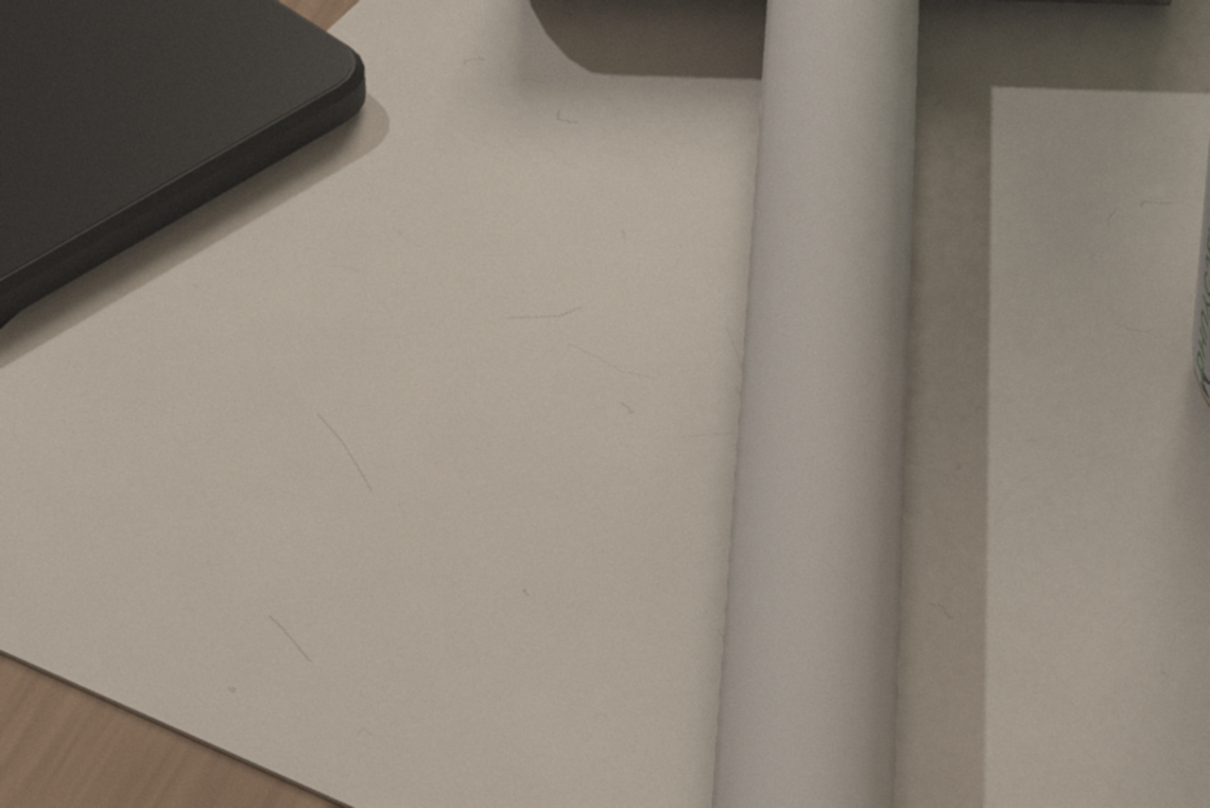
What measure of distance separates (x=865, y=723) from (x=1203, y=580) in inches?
3.05

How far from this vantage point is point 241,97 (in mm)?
795

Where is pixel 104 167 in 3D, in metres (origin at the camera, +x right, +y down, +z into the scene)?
(-0.080, -0.038, 0.781)

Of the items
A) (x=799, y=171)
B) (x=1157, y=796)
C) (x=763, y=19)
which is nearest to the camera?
(x=1157, y=796)

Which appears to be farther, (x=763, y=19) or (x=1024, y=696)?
(x=763, y=19)

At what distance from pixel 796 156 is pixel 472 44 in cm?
8.5

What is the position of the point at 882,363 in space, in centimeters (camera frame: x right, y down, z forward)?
(4.1, -0.6, 72.1)

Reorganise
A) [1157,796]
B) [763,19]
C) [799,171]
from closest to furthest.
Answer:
[1157,796]
[799,171]
[763,19]

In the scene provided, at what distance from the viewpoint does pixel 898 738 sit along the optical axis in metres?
0.693

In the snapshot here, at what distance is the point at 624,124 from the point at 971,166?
58 mm

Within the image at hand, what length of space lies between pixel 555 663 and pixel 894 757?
0.060 m

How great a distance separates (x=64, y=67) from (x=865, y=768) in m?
0.218

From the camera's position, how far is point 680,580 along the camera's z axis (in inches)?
28.28

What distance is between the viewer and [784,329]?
72.4cm

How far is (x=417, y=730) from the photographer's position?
69.5cm

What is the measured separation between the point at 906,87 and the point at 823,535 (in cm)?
11.4

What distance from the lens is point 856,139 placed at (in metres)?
0.757

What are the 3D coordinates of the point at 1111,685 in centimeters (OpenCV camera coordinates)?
(7.3, 4.1, 70.0)

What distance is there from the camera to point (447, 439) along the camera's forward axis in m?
0.743

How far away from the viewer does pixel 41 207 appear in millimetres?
773

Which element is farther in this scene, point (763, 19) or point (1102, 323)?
point (763, 19)

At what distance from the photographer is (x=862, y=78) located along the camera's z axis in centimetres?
76.9

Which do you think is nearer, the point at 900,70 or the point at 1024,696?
the point at 1024,696
